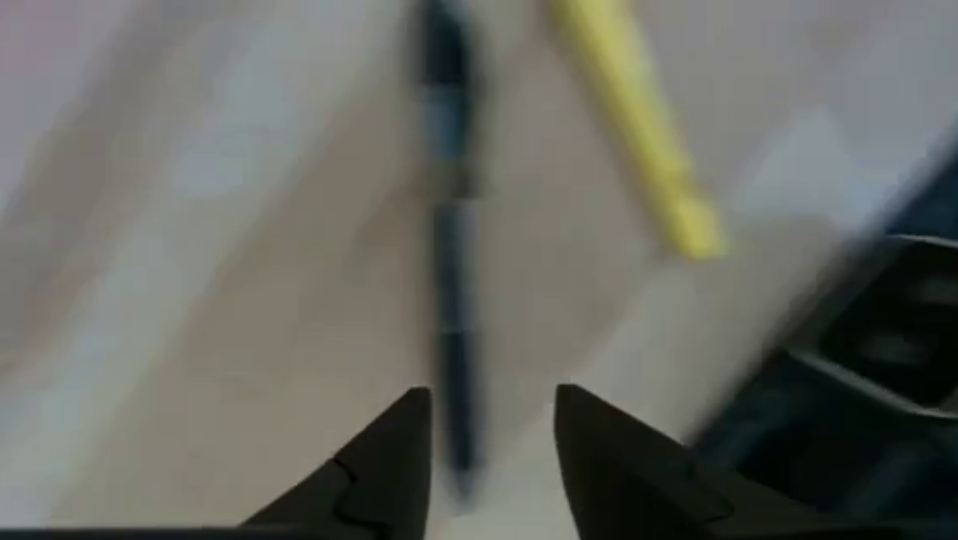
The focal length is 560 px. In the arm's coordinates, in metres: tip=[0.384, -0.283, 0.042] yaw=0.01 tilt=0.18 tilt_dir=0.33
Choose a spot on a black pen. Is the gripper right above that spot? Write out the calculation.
Black pen: pixel (451, 337)
Spot straight below the gripper: (450, 333)
Error right in the picture ≈ 0.001 m
Error up in the picture ≈ -0.001 m
Picture right, in the arm's axes = (cos(yaw), sin(yaw)) = (cos(0.01), sin(0.01)) = (1.000, 0.010)
Picture up, in the arm's axes = (-sin(yaw), cos(yaw)) = (-0.010, 1.000)
Move = error right × picture right + error up × picture up = 0.001 × (1.000, 0.010) + (-0.001) × (-0.010, 1.000) = (0.001, -0.001) m
Target = tip + move = (0.384, -0.283) + (0.001, -0.001) = (0.385, -0.284) m
Length of the move = √(0.001² + (-0.001)²) = 0.001 m
Lined up (within 0.02 m)? 0.001 < 0.02, so yes
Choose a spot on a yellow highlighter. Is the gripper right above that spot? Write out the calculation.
Yellow highlighter: pixel (629, 130)
Spot straight below the gripper: (450, 333)
Error right in the picture ≈ 0.047 m
Error up in the picture ≈ 0.053 m
Picture right, in the arm's axes = (cos(yaw), sin(yaw)) = (cos(0.01), sin(0.01)) = (1.000, 0.010)
Picture up, in the arm's axes = (-sin(yaw), cos(yaw)) = (-0.010, 1.000)
Move = error right × picture right + error up × picture up = 0.047 × (1.000, 0.010) + 0.053 × (-0.010, 1.000) = (0.046, 0.053) m
Target = tip + move = (0.384, -0.283) + (0.046, 0.053) = (0.430, -0.230) m
Length of the move = √(0.046² + 0.053²) = 0.070 m
Lined up (within 0.02 m)? 0.070 ≥ 0.02, so no
